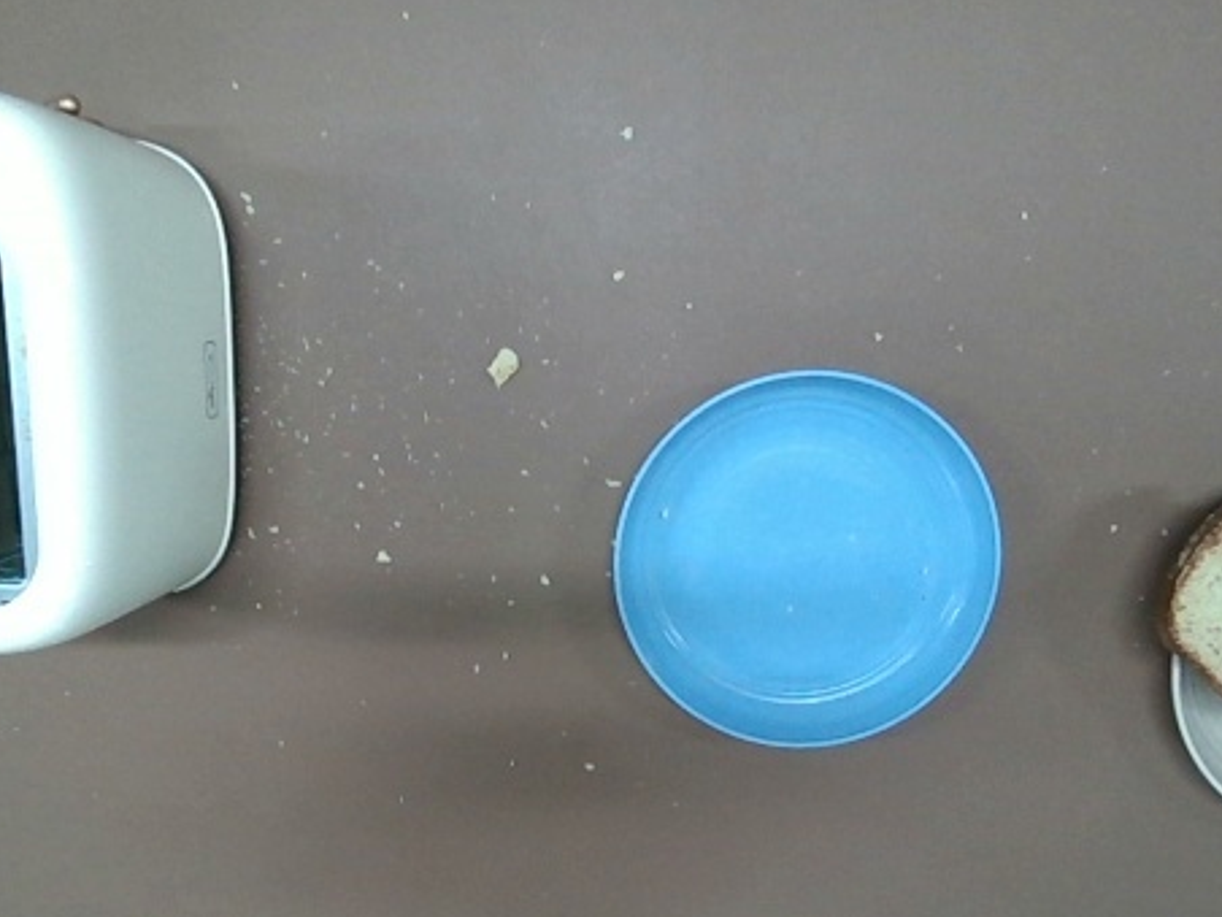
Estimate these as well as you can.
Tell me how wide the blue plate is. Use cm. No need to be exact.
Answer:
20 centimeters
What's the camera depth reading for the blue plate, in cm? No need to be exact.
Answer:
56 centimeters
